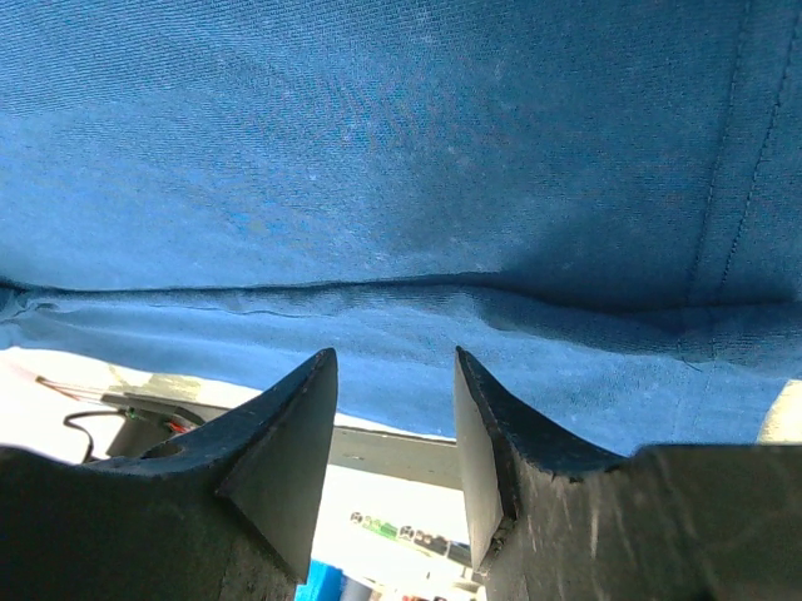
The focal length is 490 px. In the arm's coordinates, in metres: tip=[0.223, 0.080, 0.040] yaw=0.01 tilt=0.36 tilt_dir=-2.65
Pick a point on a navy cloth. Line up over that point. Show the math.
Navy cloth: pixel (544, 187)
Going straight down, the gripper lands at: (417, 297)
Error right in the image: about 0.029 m
Error up in the image: about 0.055 m
Image right, in the arm's axes = (cos(yaw), sin(yaw)) = (cos(0.01), sin(0.01)) = (1.000, 0.010)
Image up, in the arm's axes = (-sin(yaw), cos(yaw)) = (-0.010, 1.000)
Move = error right * image right + error up * image up = 0.029 * (1.000, 0.010) + 0.055 * (-0.010, 1.000) = (0.028, 0.055) m
Goal = tip + move = (0.223, 0.080) + (0.028, 0.055) = (0.251, 0.135) m
Length of the move = sqrt(0.028^2 + 0.055^2) = 0.062 m
Already lined up (within 0.02 m)? 0.062 >= 0.02, so no
